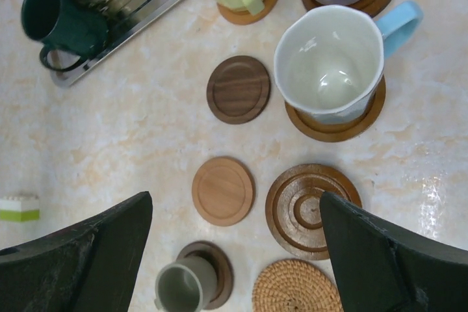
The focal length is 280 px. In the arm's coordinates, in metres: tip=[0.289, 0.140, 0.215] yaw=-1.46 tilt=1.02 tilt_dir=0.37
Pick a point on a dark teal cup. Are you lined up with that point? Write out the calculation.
Dark teal cup: at (62, 25)
Spot straight below the gripper: (303, 190)
Offset right in the picture ≈ -0.316 m
Offset up in the picture ≈ 0.227 m
Picture right, in the arm's axes = (cos(yaw), sin(yaw)) = (cos(-1.46), sin(-1.46)) = (0.111, -0.994)
Picture up, in the arm's axes = (-sin(yaw), cos(yaw)) = (0.994, 0.111)
Move = offset right * picture right + offset up * picture up = -0.316 * (0.111, -0.994) + 0.227 * (0.994, 0.111) = (0.191, 0.339) m
Target = tip + move = (0.289, 0.140) + (0.191, 0.339) = (0.480, 0.479) m
Length of the move = sqrt(0.191^2 + 0.339^2) = 0.389 m
Lined up (within 0.02 m)? 0.389 >= 0.02, so no
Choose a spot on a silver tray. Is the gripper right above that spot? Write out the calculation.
Silver tray: at (130, 14)
Spot straight below the gripper: (303, 190)
Offset right in the picture ≈ -0.265 m
Offset up in the picture ≈ 0.276 m
Picture right, in the arm's axes = (cos(yaw), sin(yaw)) = (cos(-1.46), sin(-1.46)) = (0.111, -0.994)
Picture up, in the arm's axes = (-sin(yaw), cos(yaw)) = (0.994, 0.111)
Move = offset right * picture right + offset up * picture up = -0.265 * (0.111, -0.994) + 0.276 * (0.994, 0.111) = (0.245, 0.294) m
Target = tip + move = (0.289, 0.140) + (0.245, 0.294) = (0.534, 0.434) m
Length of the move = sqrt(0.245^2 + 0.294^2) = 0.383 m
Lined up (within 0.02 m)? 0.383 >= 0.02, so no
